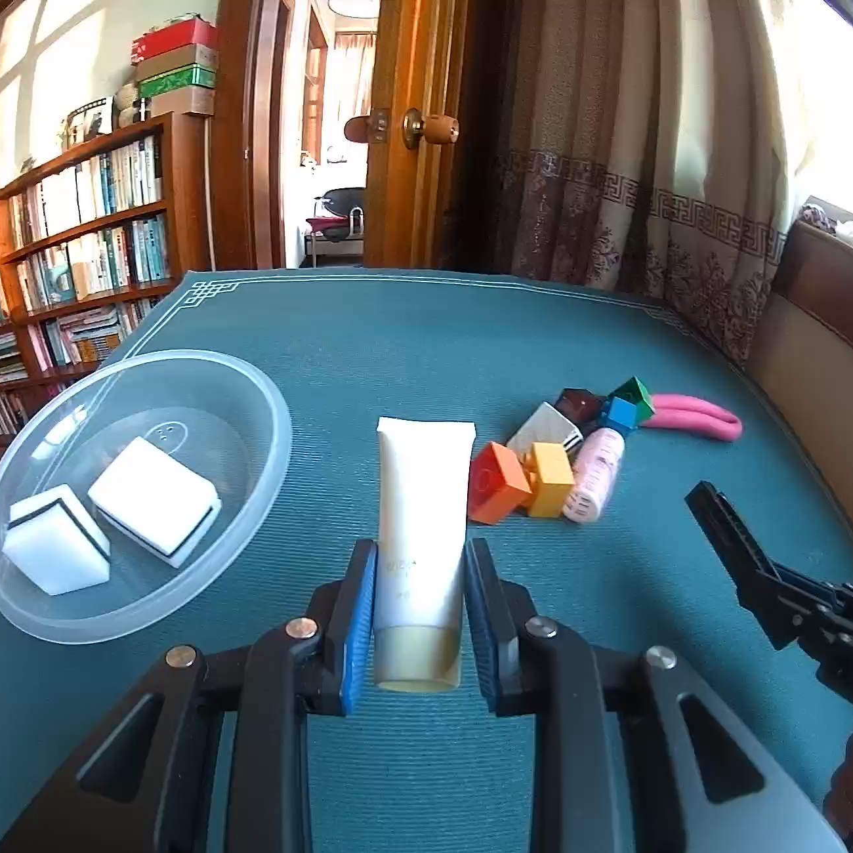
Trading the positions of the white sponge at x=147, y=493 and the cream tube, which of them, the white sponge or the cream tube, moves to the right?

the white sponge

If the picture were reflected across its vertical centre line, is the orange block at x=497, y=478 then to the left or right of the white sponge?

left

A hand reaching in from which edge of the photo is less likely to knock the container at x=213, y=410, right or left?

right

